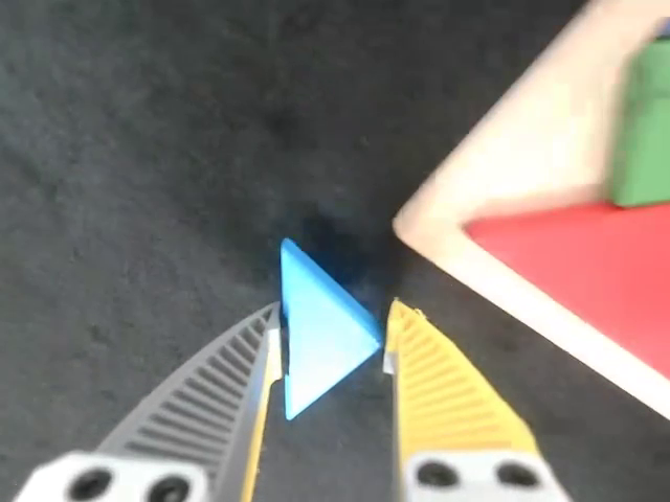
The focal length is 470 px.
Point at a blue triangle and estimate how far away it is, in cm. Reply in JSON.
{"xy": [317, 337], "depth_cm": 11.6}
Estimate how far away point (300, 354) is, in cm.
11.9
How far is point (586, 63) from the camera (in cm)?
10.0
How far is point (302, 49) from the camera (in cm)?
9.7
